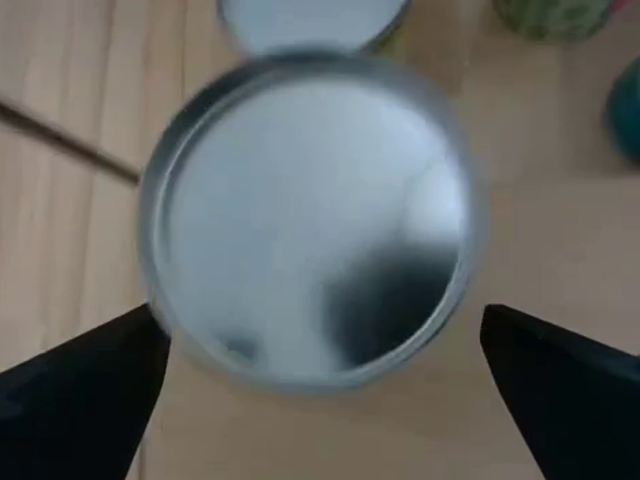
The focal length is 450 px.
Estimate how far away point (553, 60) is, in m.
0.209
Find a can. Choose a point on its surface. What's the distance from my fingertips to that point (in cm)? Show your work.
Where the fingertips would meet: pixel (338, 328), depth ≈ 11.0 cm
Can: pixel (308, 219), depth ≈ 7.8 cm
Forward = object depth - fingertip depth = 7.8 - 11.0 = -3.2 cm
Right of the fingertips ≈ -0.8 cm
Down from the fingertips ≈ -2.4 cm
Total distance = √(forward² + right² + down²) = √((-3.2)² + (-0.8)² + (-2.4)²) = 4.1 cm
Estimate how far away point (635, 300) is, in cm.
15.1
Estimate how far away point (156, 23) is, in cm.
25.8
